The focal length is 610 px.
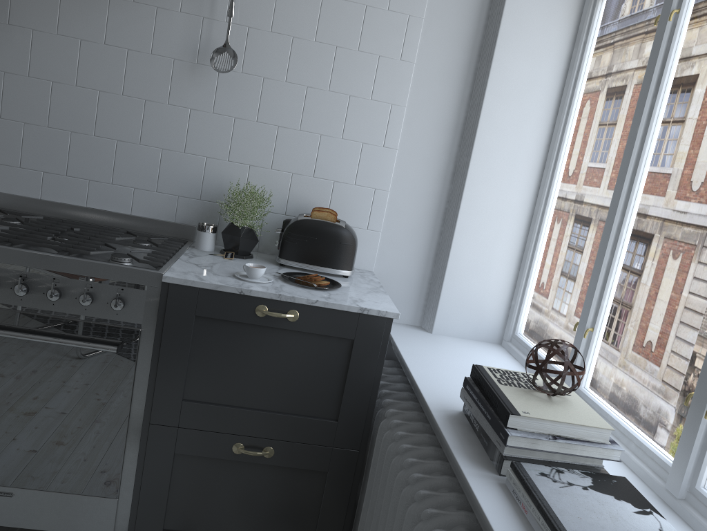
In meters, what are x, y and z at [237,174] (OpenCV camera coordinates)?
(-0.45, -0.35, 2.38)

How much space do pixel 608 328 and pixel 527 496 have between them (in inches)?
30.5

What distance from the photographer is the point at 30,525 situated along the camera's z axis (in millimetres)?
1928

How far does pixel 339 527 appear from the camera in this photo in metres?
2.03

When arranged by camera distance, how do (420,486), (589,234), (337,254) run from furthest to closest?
(337,254) > (589,234) > (420,486)

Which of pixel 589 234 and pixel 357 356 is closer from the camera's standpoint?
pixel 357 356

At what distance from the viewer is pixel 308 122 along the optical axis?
2.37m

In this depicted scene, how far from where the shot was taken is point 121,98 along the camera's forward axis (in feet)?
7.49

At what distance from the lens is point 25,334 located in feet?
5.83

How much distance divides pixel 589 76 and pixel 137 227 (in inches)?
70.5

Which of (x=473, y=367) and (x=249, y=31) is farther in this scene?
(x=249, y=31)

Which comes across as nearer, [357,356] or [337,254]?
[357,356]

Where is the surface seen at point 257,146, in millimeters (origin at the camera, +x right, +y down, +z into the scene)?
(-372, -460, 2366)

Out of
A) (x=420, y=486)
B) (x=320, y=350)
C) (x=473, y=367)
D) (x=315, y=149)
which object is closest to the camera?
(x=420, y=486)

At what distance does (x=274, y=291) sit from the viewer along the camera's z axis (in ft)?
6.15

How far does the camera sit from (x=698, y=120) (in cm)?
160

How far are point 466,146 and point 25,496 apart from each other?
195 cm

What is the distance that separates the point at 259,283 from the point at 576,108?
53.5 inches

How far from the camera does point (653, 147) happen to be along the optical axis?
1.78m

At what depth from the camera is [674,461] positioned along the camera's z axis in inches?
56.1

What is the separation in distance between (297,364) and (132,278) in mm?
562

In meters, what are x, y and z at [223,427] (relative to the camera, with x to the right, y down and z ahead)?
(-0.41, 0.51, 1.93)

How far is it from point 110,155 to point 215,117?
420mm
